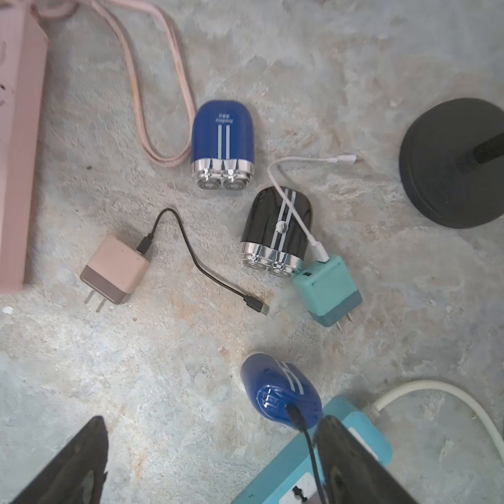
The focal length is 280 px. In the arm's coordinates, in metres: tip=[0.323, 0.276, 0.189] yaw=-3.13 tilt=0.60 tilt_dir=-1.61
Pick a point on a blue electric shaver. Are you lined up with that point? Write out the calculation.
Blue electric shaver: pixel (283, 394)
Going straight down, the gripper lands at: (206, 352)
Error right in the picture ~ 0.053 m
Error up in the picture ~ -0.017 m
Picture right, in the arm's axes = (cos(yaw), sin(yaw)) = (cos(-3.13), sin(-3.13)) = (-1.000, -0.012)
Picture up, in the arm's axes = (-sin(yaw), cos(yaw)) = (0.012, -1.000)
Move = error right * picture right + error up * picture up = 0.053 * (-1.000, -0.012) + (-0.017) * (0.012, -1.000) = (-0.053, 0.016) m
Goal = tip + move = (0.323, 0.276) + (-0.053, 0.016) = (0.270, 0.292) m
Length of the move = sqrt((-0.053)**2 + 0.016**2) = 0.055 m
Lined up (within 0.02 m)? 0.055 >= 0.02, so no
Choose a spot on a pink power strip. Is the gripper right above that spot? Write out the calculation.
Pink power strip: pixel (0, 165)
Going straight down, the gripper lands at: (206, 352)
Error right in the picture ~ -0.173 m
Error up in the picture ~ 0.147 m
Picture right, in the arm's axes = (cos(yaw), sin(yaw)) = (cos(-3.13), sin(-3.13)) = (-1.000, -0.012)
Picture up, in the arm's axes = (-sin(yaw), cos(yaw)) = (0.012, -1.000)
Move = error right * picture right + error up * picture up = -0.173 * (-1.000, -0.012) + 0.147 * (0.012, -1.000) = (0.175, -0.145) m
Goal = tip + move = (0.323, 0.276) + (0.175, -0.145) = (0.498, 0.131) m
Length of the move = sqrt(0.175**2 + (-0.145)**2) = 0.227 m
Lined up (within 0.02 m)? 0.227 >= 0.02, so no
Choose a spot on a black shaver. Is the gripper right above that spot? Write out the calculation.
Black shaver: pixel (277, 226)
Going straight down, the gripper lands at: (206, 352)
Error right in the picture ~ 0.059 m
Error up in the picture ~ 0.102 m
Picture right, in the arm's axes = (cos(yaw), sin(yaw)) = (cos(-3.13), sin(-3.13)) = (-1.000, -0.012)
Picture up, in the arm's axes = (-sin(yaw), cos(yaw)) = (0.012, -1.000)
Move = error right * picture right + error up * picture up = 0.059 * (-1.000, -0.012) + 0.102 * (0.012, -1.000) = (-0.058, -0.103) m
Goal = tip + move = (0.323, 0.276) + (-0.058, -0.103) = (0.265, 0.173) m
Length of the move = sqrt((-0.058)**2 + (-0.103)**2) = 0.118 m
Lined up (within 0.02 m)? 0.118 >= 0.02, so no
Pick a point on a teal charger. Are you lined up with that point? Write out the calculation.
Teal charger: pixel (326, 291)
Going straight down, the gripper lands at: (206, 352)
Error right in the picture ~ 0.101 m
Error up in the picture ~ 0.051 m
Picture right, in the arm's axes = (cos(yaw), sin(yaw)) = (cos(-3.13), sin(-3.13)) = (-1.000, -0.012)
Picture up, in the arm's axes = (-sin(yaw), cos(yaw)) = (0.012, -1.000)
Move = error right * picture right + error up * picture up = 0.101 * (-1.000, -0.012) + 0.051 * (0.012, -1.000) = (-0.100, -0.052) m
Goal = tip + move = (0.323, 0.276) + (-0.100, -0.052) = (0.223, 0.224) m
Length of the move = sqrt((-0.100)**2 + (-0.052)**2) = 0.113 m
Lined up (within 0.02 m)? 0.113 >= 0.02, so no
